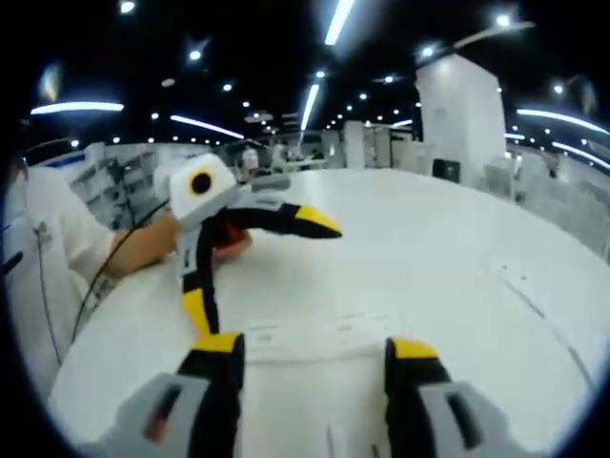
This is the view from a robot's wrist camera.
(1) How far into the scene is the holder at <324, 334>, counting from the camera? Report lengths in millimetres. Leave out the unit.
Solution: 143
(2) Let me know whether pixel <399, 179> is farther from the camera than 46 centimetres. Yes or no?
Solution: Yes.
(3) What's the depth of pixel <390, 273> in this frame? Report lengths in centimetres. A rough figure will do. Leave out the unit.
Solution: 21
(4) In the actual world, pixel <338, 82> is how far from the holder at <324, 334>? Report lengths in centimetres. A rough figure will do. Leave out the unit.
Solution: 451
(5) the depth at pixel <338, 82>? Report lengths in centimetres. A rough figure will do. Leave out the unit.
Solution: 306
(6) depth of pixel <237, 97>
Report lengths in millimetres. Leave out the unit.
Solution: 3214
